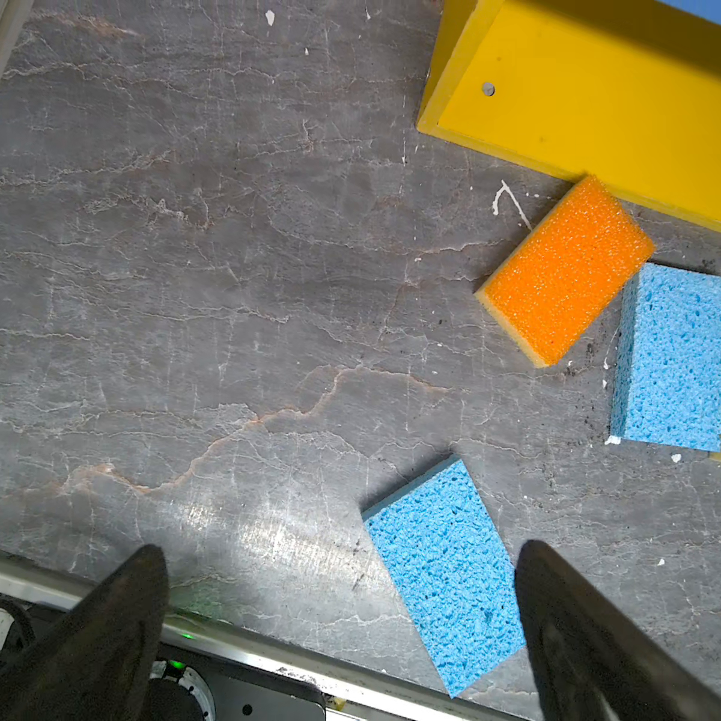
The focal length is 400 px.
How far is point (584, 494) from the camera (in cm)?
29.2
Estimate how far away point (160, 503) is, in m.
0.263
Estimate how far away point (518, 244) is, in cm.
29.8
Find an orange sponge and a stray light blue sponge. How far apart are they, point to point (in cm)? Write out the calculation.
Orange sponge: at (550, 289), depth ≈ 27.8 cm
Stray light blue sponge: at (430, 527), depth ≈ 26.3 cm
Gap in the image plane ≈ 17.0 cm
Depth gap = 27.8 − 26.3 = 1.5 cm
Distance = √(gap in the image plane² + depth gap²) = √(17.0² + 1.5²) = 17.1 cm
